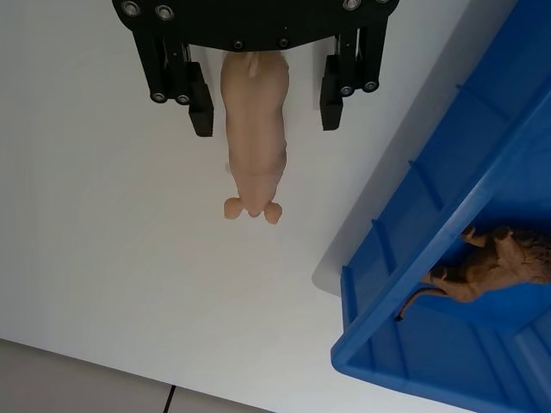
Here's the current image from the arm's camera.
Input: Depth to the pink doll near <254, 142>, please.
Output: 6.0 in
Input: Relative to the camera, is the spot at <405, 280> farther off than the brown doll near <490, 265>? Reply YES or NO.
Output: NO
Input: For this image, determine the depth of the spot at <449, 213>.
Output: 5.7 in
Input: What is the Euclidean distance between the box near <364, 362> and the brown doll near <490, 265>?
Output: 3.9 in
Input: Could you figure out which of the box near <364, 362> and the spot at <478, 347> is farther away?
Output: The spot at <478, 347>
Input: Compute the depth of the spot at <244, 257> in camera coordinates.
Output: 10.4 in
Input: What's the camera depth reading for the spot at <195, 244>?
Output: 10.3 in
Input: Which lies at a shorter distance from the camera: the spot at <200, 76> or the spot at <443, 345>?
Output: The spot at <200, 76>
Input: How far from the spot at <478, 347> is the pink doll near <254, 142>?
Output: 9.2 in
